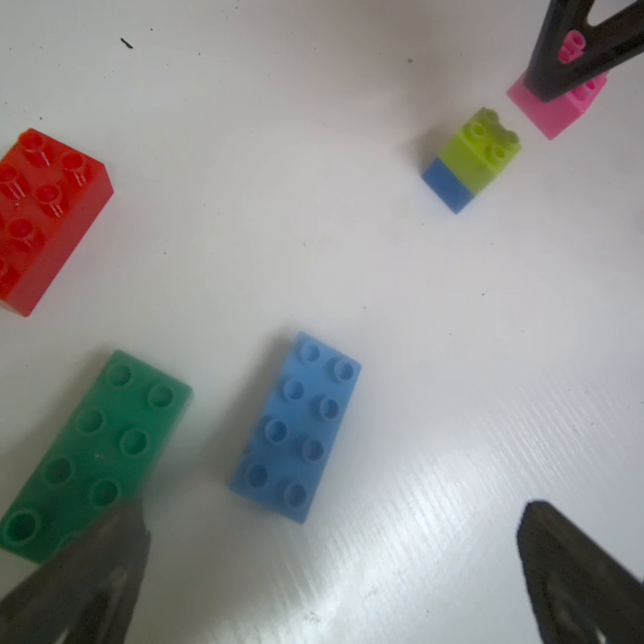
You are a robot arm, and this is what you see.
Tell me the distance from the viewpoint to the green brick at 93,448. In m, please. 0.128 metres
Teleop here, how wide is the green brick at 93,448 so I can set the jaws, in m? 0.031 metres
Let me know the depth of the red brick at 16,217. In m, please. 0.140 metres
